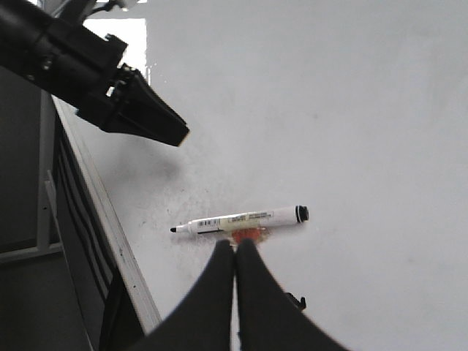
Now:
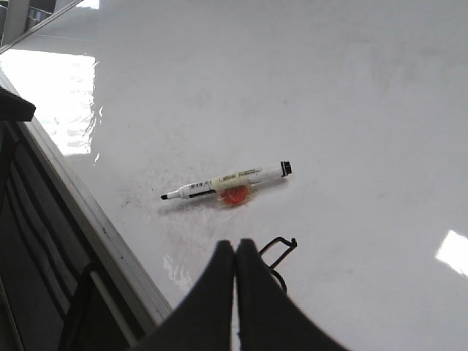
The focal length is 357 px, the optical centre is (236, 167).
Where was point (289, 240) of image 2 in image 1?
[299, 299]
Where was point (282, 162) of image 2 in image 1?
[297, 207]
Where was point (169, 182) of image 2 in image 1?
[184, 204]
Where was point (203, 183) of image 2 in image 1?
[212, 222]
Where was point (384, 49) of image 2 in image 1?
[449, 49]
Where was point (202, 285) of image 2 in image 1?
on the gripper
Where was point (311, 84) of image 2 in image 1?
[349, 94]
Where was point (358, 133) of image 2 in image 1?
[396, 172]
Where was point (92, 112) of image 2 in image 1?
hidden
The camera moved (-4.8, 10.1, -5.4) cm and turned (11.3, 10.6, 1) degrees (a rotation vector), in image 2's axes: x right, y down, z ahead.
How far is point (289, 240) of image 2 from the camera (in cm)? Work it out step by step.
Same point in image 1: (299, 299)
Lens distortion: small
Without the rotation = (299, 299) rotated by (-11.3, -10.6, -1) degrees = (238, 383)
Shift in y = 383 − 240 = 143 px
Pixels from centre = 383 − 167 = 216 px
Depth = (focal length × move down − pixels from centre × move ahead) / shift = (357 × 10.1 − 216 × (-5.4)) / 143 = (3605.7 − (-1166.4)) / 143 = 4772.1 / 143 = 33.4 cm
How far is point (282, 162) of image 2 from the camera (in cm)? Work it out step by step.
Same point in image 1: (297, 207)
Lens distortion: small
Without the rotation = (297, 207) rotated by (-11.3, -10.6, -1) degrees = (233, 279)
Shift in y = 279 − 162 = 117 px
Pixels from centre = 279 − 167 = 112 px
Depth = (focal length × move down − pixels from centre × move ahead) / shift = (357 × 10.1 − 112 × (-5.4)) / 117 = (3605.7 − (-604.8)) / 117 = 4210.5 / 117 = 36.0 cm
